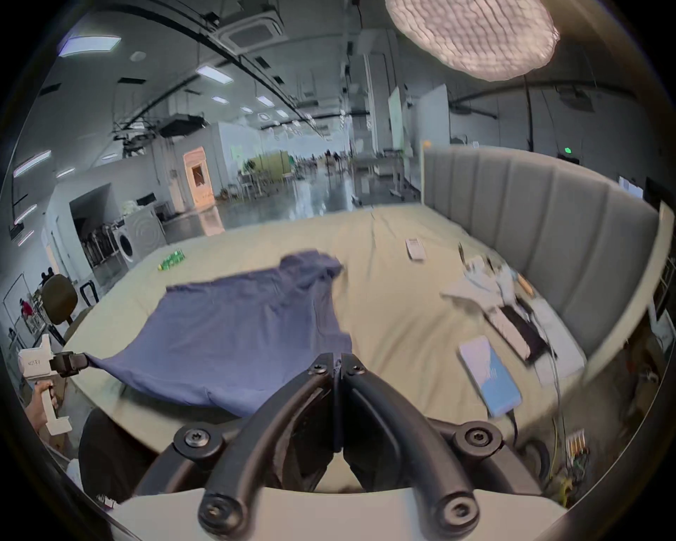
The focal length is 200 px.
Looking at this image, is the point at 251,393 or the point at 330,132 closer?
the point at 251,393

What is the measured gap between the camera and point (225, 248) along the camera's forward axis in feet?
2.803

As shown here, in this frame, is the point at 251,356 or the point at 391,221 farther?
the point at 391,221

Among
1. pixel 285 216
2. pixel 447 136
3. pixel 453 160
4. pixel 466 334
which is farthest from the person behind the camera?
pixel 285 216

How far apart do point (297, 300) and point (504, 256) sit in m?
0.645

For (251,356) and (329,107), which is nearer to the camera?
(251,356)

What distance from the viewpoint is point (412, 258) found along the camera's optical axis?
1.903 feet

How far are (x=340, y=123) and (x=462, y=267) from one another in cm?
791.2

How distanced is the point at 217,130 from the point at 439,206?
25.957 feet

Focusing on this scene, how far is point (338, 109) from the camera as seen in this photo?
19.717 feet

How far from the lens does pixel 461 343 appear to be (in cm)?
31.7

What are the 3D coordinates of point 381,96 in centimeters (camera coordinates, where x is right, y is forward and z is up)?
(126.6, 426.3, 506.9)

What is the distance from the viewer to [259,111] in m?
5.576

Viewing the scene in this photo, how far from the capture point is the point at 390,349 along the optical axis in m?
0.338

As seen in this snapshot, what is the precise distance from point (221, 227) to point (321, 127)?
5.578m

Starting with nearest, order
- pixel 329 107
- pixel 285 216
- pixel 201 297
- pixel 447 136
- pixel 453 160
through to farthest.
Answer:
pixel 201 297, pixel 453 160, pixel 447 136, pixel 285 216, pixel 329 107

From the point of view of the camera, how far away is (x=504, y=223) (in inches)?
18.61

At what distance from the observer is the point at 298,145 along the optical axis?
6.485 m

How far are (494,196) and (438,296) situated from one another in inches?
16.09

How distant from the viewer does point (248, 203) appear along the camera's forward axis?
472.6 cm

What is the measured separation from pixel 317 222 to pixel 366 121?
739.3cm

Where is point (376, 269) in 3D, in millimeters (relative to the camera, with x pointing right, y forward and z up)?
(107, 556, 2)

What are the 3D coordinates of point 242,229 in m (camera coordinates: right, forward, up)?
(-0.560, 1.062, 0.238)
